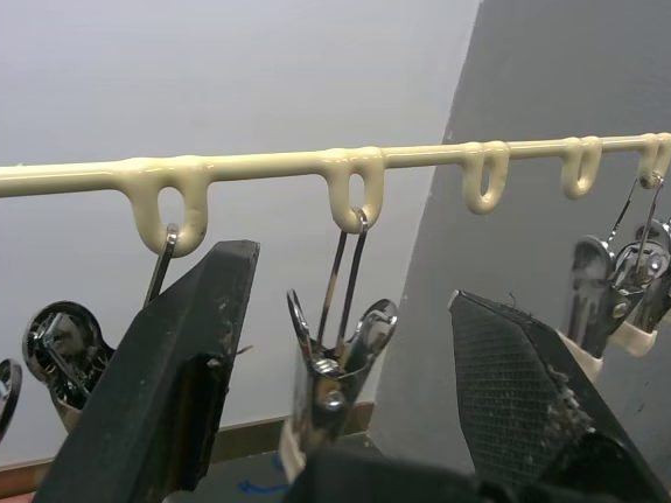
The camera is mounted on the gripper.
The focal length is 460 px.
Give the depth of the surface at <202, 232> relative to the camera. Roughly is fine. Spell it out.
One hundred twenty millimetres
Find the distance between the surface at <160, 361> and the camera. Roughly is fine. Spell it out.
Sixty-four millimetres
What depth does the camera see the surface at <505, 477> at? Roughly is fine. Spell it out.
Seventy-two millimetres
I want to know how far the surface at <516, 426> is from the camera. Roughly is fine. Spell it out.
Seventy-four millimetres
Quick one: depth of the surface at <606, 476>? Roughly is fine. Spell it out.
Sixty-three millimetres
